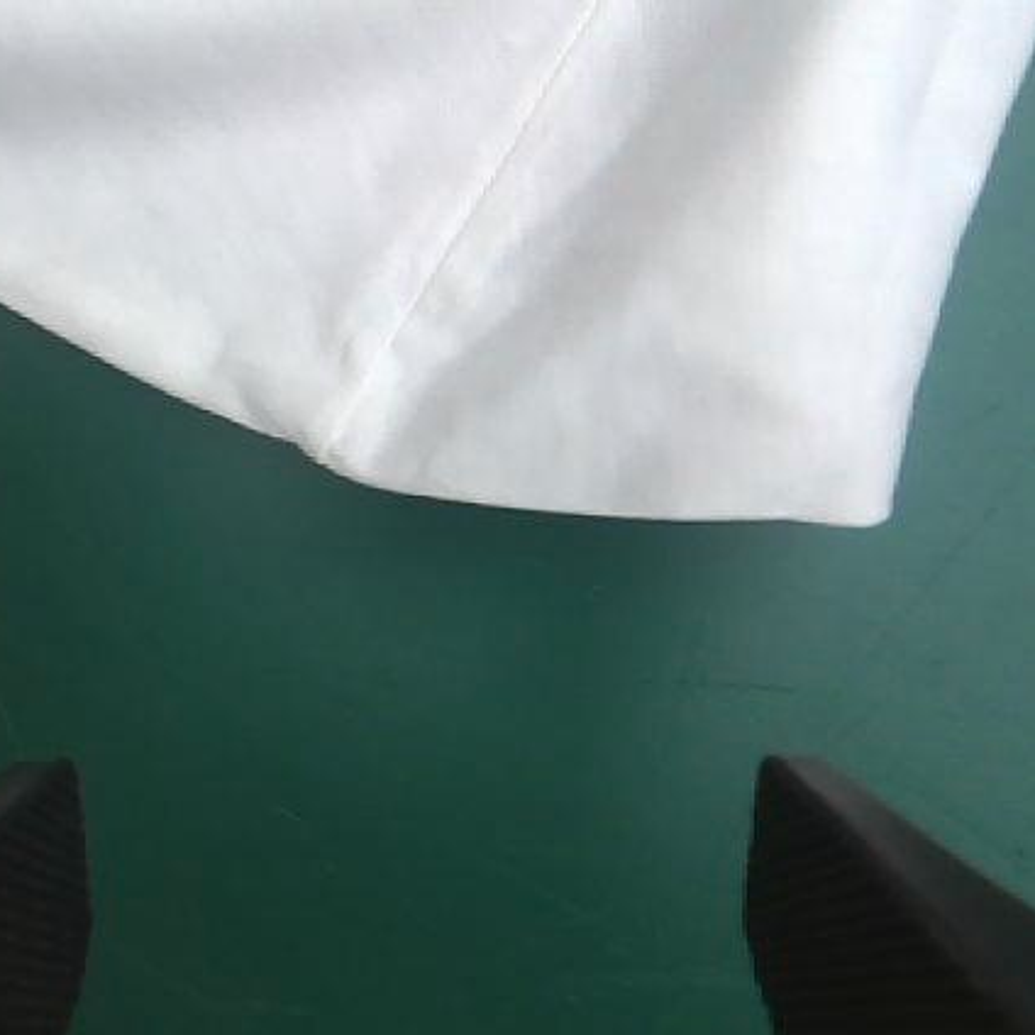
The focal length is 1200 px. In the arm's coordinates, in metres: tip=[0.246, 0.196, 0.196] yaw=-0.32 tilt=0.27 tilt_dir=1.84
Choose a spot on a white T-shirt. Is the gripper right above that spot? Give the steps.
White T-shirt: pixel (530, 255)
Where the gripper would land: (490, 611)
Gap right in the picture ≈ 0.006 m
Gap up in the picture ≈ 0.067 m
Picture right, in the arm's axes = (cos(yaw), sin(yaw)) = (cos(-0.32), sin(-0.32)) = (0.949, -0.315)
Picture up, in the arm's axes = (-sin(yaw), cos(yaw)) = (0.315, 0.949)
Move = gap right · picture right + gap up · picture up = 0.006 · (0.949, -0.315) + 0.067 · (0.315, 0.949) = (0.027, 0.062) m
New position = tip + move = (0.246, 0.196) + (0.027, 0.062) = (0.273, 0.258) m
Length of the move = √(0.027² + 0.062²) = 0.068 m
Lined up (within 0.02 m)? 0.068 ≥ 0.02, so no
